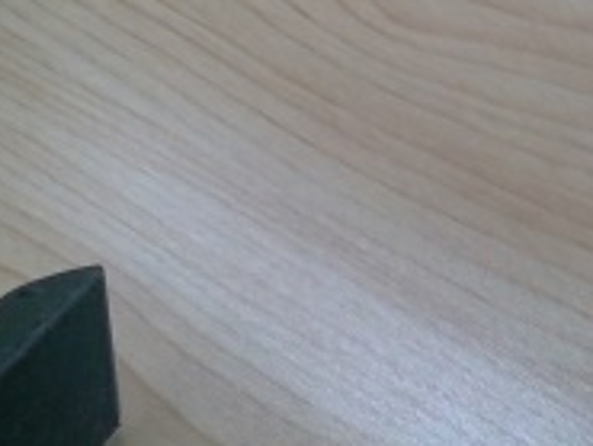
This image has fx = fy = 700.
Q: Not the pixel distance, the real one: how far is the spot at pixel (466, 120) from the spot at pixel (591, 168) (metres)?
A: 0.024
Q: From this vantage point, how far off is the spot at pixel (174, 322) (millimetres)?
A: 111
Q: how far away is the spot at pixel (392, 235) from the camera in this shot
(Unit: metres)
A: 0.117
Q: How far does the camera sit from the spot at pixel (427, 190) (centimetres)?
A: 12.1
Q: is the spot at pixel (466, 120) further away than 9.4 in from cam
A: No
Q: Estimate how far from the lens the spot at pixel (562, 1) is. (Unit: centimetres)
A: 14.2
